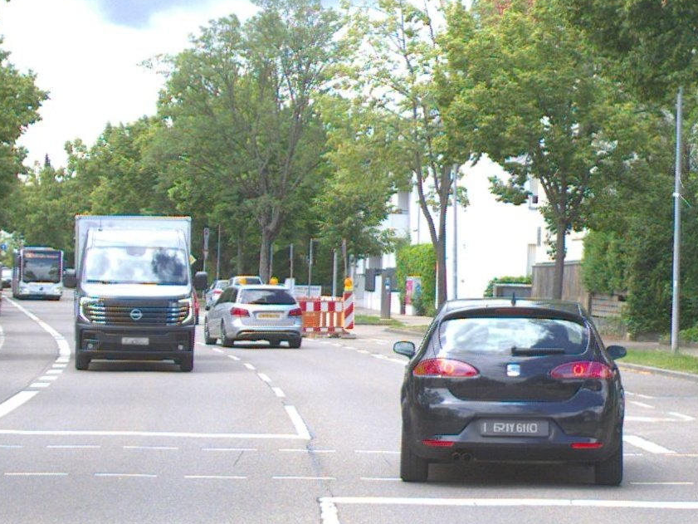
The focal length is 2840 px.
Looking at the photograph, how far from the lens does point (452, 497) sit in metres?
20.9

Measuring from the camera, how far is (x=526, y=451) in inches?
819

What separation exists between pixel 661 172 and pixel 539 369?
48.3 meters

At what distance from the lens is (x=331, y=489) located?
69.6ft

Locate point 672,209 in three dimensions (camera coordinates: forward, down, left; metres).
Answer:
(67.76, -1.24, -7.71)

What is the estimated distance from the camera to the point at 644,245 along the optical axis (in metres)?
75.8

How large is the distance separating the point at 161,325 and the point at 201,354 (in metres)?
0.90

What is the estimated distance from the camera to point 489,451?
20.8 metres

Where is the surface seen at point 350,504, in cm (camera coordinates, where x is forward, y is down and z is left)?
(1995, 169, -1)

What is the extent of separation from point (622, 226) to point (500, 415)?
162 ft

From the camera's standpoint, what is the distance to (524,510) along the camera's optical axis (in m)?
19.8

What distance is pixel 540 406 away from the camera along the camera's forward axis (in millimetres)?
20847

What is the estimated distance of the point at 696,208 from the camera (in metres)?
68.4

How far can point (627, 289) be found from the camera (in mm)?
77446

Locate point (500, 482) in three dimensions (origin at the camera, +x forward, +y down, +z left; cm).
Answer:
(2245, 173, -120)

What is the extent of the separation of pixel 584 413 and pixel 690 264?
5425 cm
